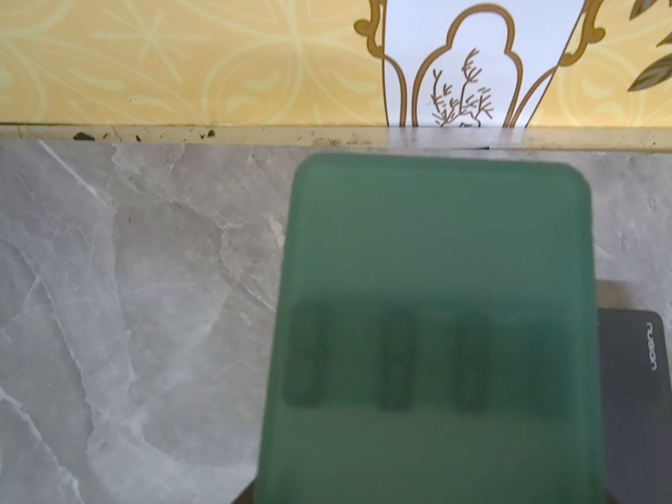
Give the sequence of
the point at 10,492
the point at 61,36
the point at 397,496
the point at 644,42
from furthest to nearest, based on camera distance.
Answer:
the point at 61,36, the point at 10,492, the point at 644,42, the point at 397,496

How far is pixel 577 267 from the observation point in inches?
2.89

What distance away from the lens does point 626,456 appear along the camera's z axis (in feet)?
0.610

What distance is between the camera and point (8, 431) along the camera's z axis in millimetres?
277

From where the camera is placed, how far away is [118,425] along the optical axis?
0.267 m

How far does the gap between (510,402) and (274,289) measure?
8.82 inches

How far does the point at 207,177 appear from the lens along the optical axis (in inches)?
12.62

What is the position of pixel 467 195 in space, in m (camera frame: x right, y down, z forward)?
(0.029, -0.012, 0.082)

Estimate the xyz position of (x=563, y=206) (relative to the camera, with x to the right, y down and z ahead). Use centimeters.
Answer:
(5.0, -1.0, 7.7)

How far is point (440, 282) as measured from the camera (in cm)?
7.9

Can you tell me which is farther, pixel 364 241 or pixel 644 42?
pixel 644 42

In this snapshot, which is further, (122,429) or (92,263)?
(92,263)

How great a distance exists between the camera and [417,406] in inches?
2.90

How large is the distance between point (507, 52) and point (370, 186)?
0.233 metres

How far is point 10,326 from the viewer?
302 millimetres

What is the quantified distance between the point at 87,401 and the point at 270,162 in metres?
0.189

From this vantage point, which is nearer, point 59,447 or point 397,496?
point 397,496

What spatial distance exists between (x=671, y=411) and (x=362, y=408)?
230 millimetres

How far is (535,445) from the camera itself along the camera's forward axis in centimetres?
6.7

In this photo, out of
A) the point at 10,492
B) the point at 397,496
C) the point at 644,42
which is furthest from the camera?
the point at 10,492

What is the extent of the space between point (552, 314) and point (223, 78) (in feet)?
0.970

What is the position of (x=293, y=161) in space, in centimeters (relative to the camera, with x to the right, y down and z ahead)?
(-2.8, -6.4, 31.5)

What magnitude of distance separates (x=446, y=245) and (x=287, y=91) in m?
0.263
